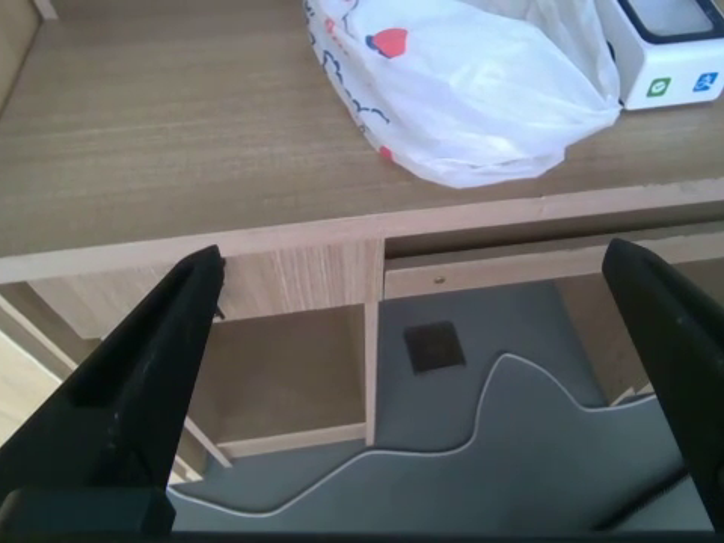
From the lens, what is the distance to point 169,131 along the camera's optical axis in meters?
0.420

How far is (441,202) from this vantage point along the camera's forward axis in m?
0.375

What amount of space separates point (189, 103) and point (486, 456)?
0.813 meters

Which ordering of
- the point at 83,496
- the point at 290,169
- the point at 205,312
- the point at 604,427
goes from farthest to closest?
1. the point at 604,427
2. the point at 290,169
3. the point at 205,312
4. the point at 83,496

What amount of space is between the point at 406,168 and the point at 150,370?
31.4cm

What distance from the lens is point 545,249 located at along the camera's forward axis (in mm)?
479

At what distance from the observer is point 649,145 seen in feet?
1.379

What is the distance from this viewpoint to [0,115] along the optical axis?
1.439 ft

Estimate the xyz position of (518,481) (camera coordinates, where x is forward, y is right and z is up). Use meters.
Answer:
(0.918, 0.291, -0.396)

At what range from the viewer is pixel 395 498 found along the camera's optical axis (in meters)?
0.894

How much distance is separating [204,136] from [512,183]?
0.254 metres

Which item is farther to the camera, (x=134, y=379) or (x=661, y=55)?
(x=661, y=55)

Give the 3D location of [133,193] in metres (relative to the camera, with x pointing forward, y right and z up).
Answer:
(0.379, -0.175, 0.059)

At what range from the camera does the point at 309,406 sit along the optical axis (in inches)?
33.46

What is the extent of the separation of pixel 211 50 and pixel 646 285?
19.35 inches

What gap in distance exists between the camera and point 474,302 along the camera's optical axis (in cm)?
115.9

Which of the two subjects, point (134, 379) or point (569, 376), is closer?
point (134, 379)

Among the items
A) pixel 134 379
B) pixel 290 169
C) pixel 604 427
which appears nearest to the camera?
pixel 134 379

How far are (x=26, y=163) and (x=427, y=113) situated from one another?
0.320m

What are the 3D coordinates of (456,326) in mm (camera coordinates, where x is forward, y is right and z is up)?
(1115, 210, -127)

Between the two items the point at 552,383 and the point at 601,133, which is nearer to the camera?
the point at 601,133

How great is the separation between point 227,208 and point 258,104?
123 millimetres

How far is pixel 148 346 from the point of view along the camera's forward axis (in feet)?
0.310
